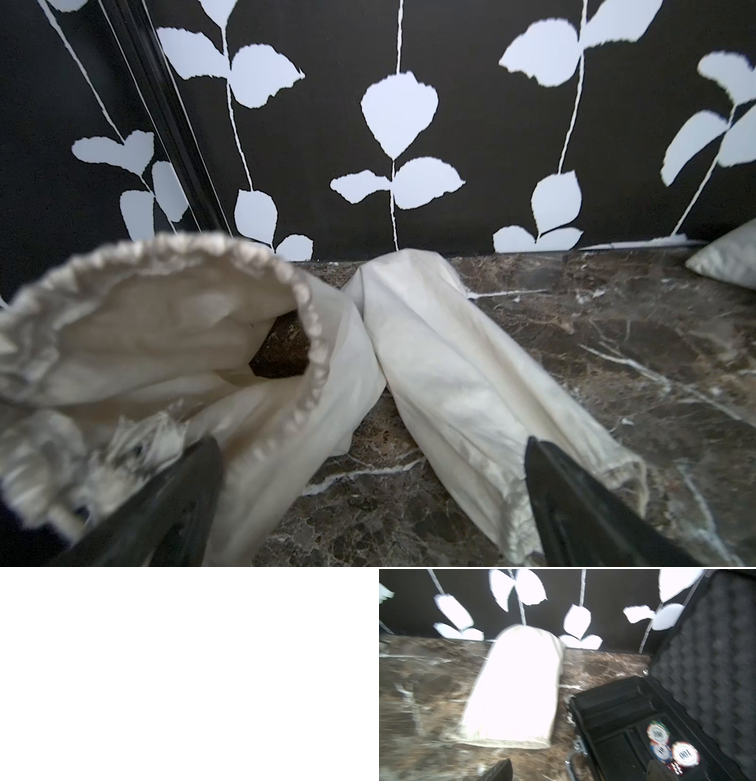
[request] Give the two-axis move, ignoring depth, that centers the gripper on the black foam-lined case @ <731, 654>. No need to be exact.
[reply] 23 centimetres to the right and 3 centimetres up.
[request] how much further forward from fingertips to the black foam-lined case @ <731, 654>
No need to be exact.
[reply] 15 centimetres.
